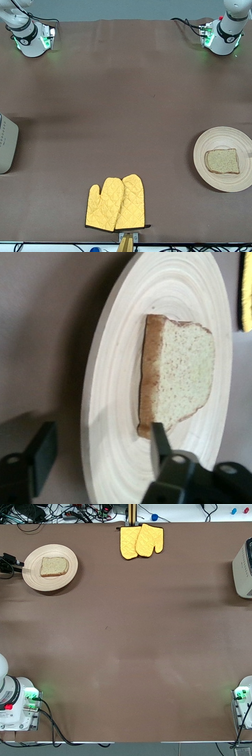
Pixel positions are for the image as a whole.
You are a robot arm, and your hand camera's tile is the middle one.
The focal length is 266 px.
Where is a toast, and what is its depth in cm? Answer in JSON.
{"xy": [179, 377], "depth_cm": 28.1}
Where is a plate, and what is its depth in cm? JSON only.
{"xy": [172, 280], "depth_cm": 26.9}
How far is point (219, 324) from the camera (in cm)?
36.4
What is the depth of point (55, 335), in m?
0.19
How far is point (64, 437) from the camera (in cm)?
20.1
